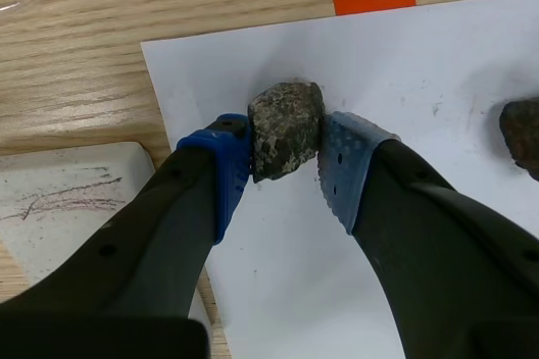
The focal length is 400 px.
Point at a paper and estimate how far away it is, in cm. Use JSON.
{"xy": [430, 73], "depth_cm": 11.0}
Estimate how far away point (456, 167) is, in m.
0.123
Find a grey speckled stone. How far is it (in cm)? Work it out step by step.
Pixel: (285, 115)
Edge pixels: (284, 82), (290, 171)
Span in pixels = sqrt((290 - 284)^2 + (171 - 82)^2) = 89 px
Physical span ≈ 2.8 cm
Distance = focal length * physical span / span in pixels = 400 * 2.8 / 89 = 12.6 cm
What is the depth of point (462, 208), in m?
0.081
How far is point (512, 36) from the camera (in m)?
0.103
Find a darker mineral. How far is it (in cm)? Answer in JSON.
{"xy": [537, 125], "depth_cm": 9.9}
